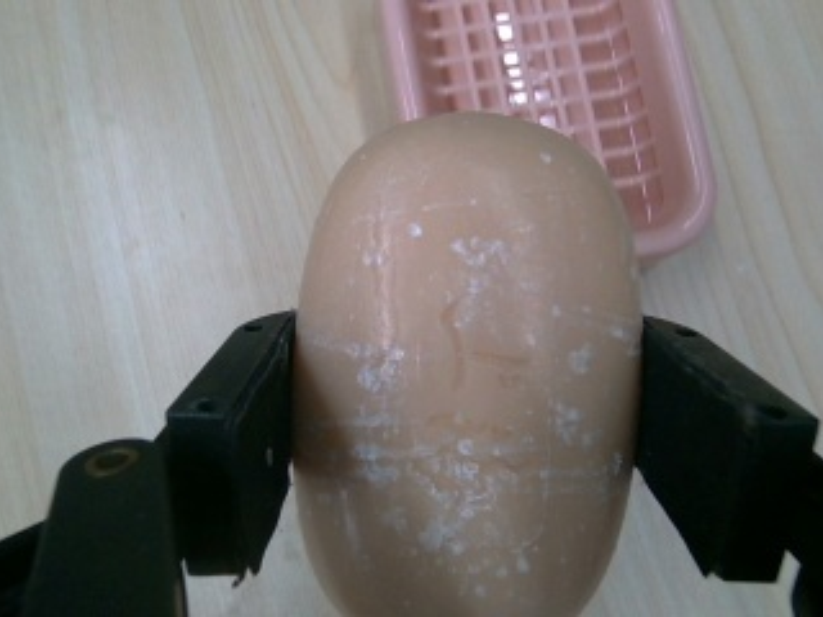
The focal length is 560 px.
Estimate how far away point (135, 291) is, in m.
0.19
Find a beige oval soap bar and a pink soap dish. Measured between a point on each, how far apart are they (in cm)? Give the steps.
Beige oval soap bar: at (469, 314), depth ≈ 7.2 cm
Pink soap dish: at (572, 65), depth ≈ 17.8 cm
Offset in the image plane ≈ 9.1 cm
Depth offset = 17.8 - 7.2 = 10.6 cm
Distance = √(offset in the image plane² + depth offset²) = √(9.1² + 10.6²) = 14.0 cm
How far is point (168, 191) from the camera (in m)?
0.19
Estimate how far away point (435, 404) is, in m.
0.07
